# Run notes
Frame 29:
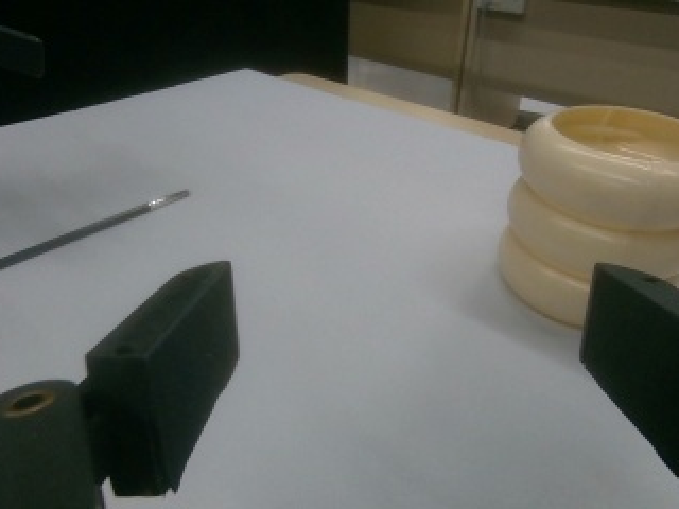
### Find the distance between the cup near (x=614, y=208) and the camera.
206 millimeters

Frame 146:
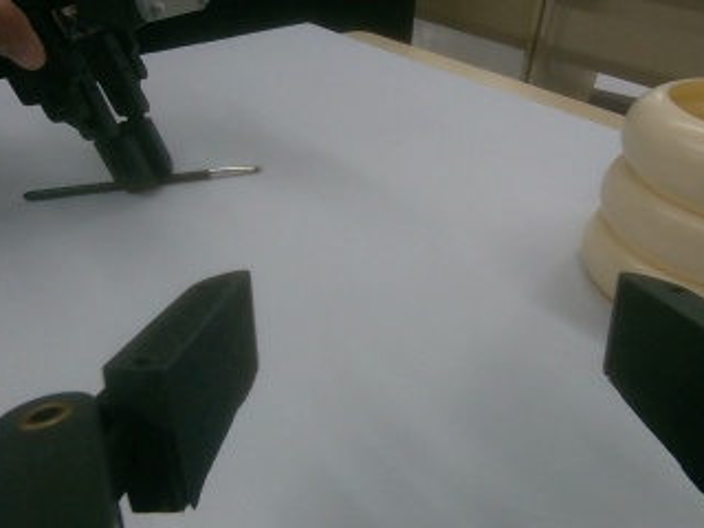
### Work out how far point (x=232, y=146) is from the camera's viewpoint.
379 millimeters

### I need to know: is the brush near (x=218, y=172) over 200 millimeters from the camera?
yes

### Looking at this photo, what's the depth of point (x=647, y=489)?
173 millimeters

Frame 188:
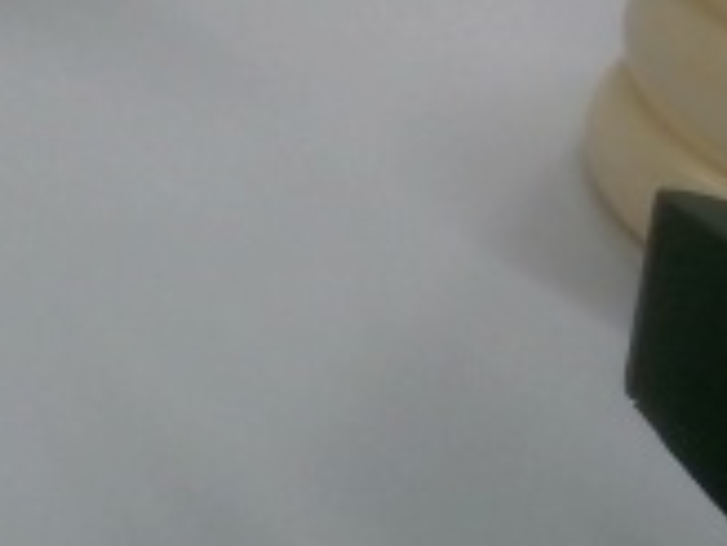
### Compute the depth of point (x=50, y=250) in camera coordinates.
237 millimeters

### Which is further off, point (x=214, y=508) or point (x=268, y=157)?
point (x=268, y=157)

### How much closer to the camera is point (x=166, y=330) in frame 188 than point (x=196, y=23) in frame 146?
1033 millimeters

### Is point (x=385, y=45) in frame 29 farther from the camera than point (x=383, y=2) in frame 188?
yes

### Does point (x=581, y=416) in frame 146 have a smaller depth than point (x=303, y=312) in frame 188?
yes

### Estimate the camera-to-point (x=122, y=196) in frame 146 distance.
325 millimeters

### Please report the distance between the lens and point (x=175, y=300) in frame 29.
81 millimeters

